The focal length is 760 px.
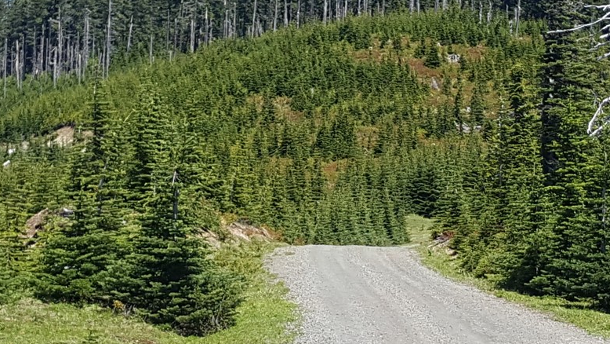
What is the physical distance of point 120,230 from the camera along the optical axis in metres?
23.7

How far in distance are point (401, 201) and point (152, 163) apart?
127 feet

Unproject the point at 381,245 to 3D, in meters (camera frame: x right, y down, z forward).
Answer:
(5.52, 5.30, 54.69)

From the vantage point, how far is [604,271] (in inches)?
781

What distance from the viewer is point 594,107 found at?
1236 inches

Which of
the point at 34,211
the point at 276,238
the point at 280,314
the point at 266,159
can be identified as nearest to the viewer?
the point at 280,314

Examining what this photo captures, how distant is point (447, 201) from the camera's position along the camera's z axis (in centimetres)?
5037

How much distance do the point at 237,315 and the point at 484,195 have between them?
72.1 ft

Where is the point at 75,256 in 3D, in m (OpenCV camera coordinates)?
(-6.57, 2.46, 22.92)

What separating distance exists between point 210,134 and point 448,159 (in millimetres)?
22356

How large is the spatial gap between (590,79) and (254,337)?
25264 millimetres

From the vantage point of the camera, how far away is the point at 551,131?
1424 inches

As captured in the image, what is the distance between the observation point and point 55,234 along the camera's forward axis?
24.5m

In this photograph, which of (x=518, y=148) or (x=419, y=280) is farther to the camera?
(x=518, y=148)

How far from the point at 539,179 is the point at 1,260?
19.3 m

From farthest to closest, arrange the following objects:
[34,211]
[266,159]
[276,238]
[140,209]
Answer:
1. [266,159]
2. [276,238]
3. [34,211]
4. [140,209]

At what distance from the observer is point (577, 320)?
1779 centimetres

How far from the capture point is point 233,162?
178ft

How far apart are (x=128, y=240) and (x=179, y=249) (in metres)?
3.88

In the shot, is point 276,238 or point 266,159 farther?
point 266,159

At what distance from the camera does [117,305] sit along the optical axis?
21.0 meters

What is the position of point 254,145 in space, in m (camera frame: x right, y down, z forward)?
(-4.76, -2.49, 74.83)

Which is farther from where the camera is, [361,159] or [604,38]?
[361,159]
